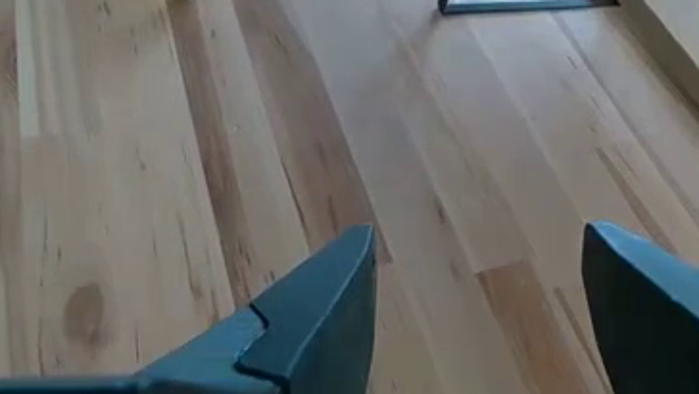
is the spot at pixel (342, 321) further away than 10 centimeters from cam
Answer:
no
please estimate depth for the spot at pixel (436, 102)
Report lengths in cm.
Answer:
approximately 43.4 centimeters
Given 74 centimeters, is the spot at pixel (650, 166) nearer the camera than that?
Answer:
yes
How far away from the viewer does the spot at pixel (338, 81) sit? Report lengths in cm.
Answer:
approximately 42.6 centimeters
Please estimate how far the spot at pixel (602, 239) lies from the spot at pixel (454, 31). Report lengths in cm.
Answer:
approximately 41.4 centimeters
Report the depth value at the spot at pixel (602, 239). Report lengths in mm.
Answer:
approximately 94 millimeters
